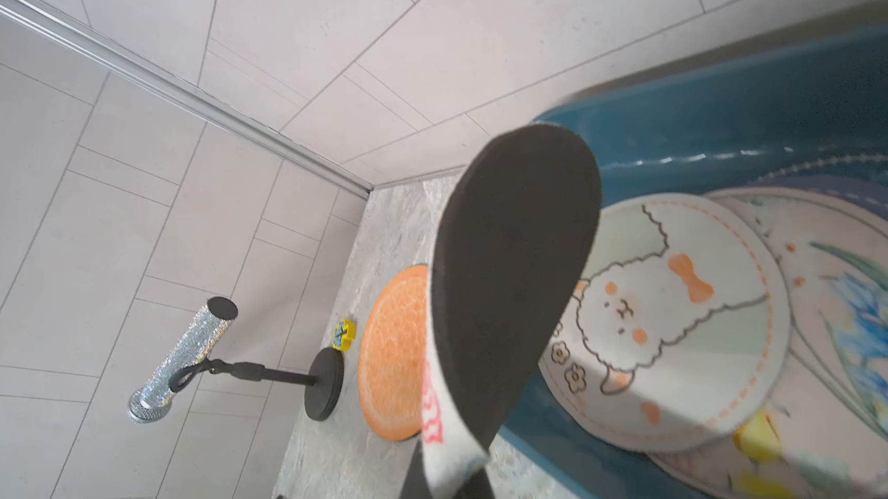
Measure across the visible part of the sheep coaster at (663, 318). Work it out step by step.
Real span ≈ 17.0 cm
Opposite edges: (626, 449), (725, 208)
Apparent span = √((725 − 626)² + (449 − 208)²) = 261 px
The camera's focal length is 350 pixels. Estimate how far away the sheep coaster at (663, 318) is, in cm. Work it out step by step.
Distance from the camera = focal length × real span ÷ apparent span = 350 × 17.0 ÷ 261 = 22.8 cm
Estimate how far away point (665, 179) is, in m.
0.282
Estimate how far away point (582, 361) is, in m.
0.280
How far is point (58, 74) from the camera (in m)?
0.520
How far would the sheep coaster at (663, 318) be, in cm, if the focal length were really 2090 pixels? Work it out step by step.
Distance from the camera = focal length × real span ÷ apparent span = 2090 × 17.0 ÷ 261 = 136.1 cm
